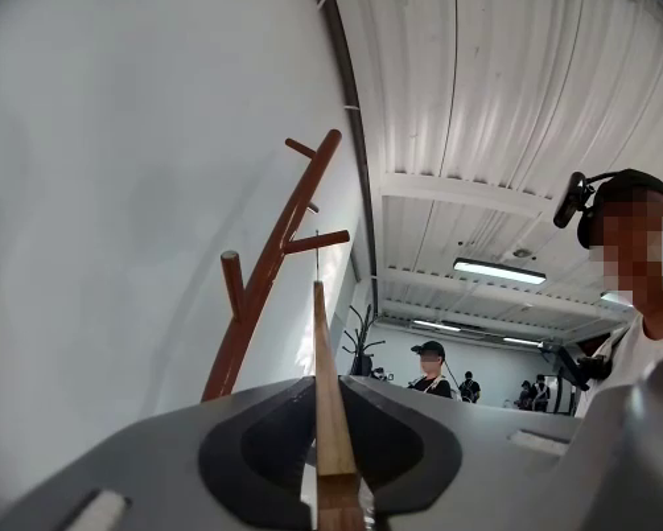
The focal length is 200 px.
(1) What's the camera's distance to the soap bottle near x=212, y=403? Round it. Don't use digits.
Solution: Not in frame.
(2) what is distance of pixel x=214, y=147 to the camera
Roughly is fine. Don't use digits.
Solution: Three hundred eighty-seven millimetres.
(3) coat rack visible? Return a boolean.
Solution: True
(4) Let me know whether pixel x=449, y=173 is farther from the camera than 3000 millimetres. Return a boolean.
Solution: False
